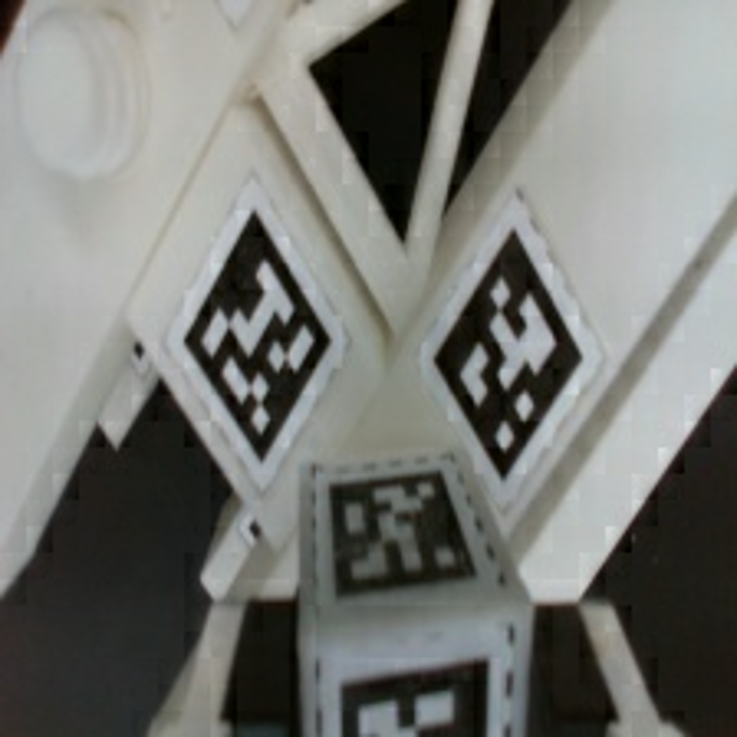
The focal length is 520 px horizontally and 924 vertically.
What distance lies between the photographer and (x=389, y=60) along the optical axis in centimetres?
17.8

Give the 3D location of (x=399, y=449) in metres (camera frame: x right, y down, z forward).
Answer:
(0.005, 0.010, 0.102)

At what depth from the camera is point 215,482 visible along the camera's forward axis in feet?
0.698

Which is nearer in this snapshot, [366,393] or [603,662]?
[603,662]

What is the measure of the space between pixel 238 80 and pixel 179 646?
6.89 inches

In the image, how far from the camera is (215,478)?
212 mm

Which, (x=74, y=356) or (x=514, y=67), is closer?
(x=74, y=356)

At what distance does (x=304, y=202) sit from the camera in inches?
3.91

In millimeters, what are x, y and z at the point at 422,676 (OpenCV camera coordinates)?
(6, 22, 66)

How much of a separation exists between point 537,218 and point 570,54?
0.058ft

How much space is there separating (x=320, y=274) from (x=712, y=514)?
0.186 meters

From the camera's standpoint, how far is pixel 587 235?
96 millimetres

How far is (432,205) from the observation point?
10.3cm

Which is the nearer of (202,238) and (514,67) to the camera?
(202,238)

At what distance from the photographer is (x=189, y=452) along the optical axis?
211mm

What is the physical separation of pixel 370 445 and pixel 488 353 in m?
0.025

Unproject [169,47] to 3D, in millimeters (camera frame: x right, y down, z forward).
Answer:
(-35, -31, 90)

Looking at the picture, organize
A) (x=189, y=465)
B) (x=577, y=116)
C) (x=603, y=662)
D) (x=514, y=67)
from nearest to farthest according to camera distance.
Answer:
(x=603, y=662) → (x=577, y=116) → (x=514, y=67) → (x=189, y=465)

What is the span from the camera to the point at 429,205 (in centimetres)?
10.3

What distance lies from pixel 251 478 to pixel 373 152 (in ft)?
0.323

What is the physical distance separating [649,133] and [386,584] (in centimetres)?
6.6

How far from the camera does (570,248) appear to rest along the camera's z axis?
0.096 meters

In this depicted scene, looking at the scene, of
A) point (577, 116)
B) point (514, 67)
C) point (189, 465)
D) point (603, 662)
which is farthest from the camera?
point (189, 465)
